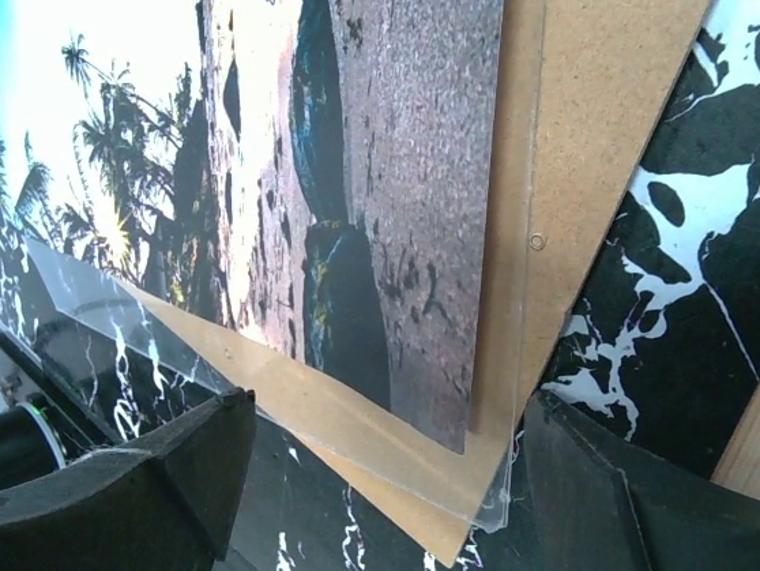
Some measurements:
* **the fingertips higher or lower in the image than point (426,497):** Higher.
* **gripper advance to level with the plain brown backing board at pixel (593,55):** 0.030 meters.
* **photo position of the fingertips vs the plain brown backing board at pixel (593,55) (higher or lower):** Lower.
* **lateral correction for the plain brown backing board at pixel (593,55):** 0.042 meters right.
